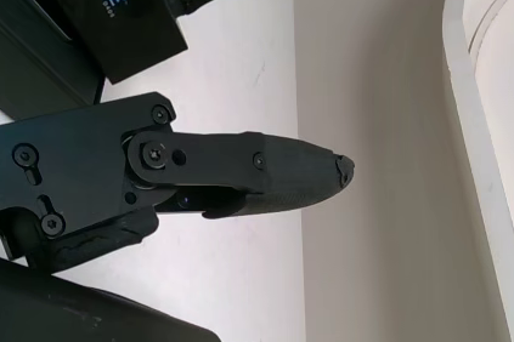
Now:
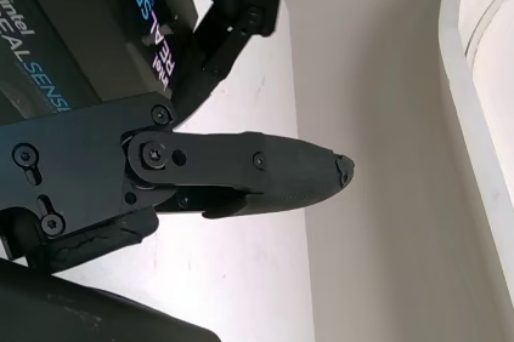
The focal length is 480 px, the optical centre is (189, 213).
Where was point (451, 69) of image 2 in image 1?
[452, 61]
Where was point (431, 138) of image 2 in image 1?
[431, 130]
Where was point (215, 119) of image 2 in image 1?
[213, 104]
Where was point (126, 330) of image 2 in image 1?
on the gripper
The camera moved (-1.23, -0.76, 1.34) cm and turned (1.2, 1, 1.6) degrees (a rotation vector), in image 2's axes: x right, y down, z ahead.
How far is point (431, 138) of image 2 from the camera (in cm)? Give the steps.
In image 1: (431, 130)
Lens distortion: small
Without the rotation = (431, 130) rotated by (-1.2, -1, -1.6) degrees = (418, 134)
Shift in x = 418 - 431 = -13 px
Pixels from centre = 418 - 189 = 229 px
Depth = (focal length * move right - pixels from centre * move ahead) / shift = (480 * (-1.23) - 229 * 1.34) / (-13) = (-590.4 - 306.86) / (-13) = -897.26 / (-13) = 69.0 cm
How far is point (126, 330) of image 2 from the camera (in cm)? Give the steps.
In image 1: it moves with the camera, so can't triangulate
Depth ~ 7.6 cm
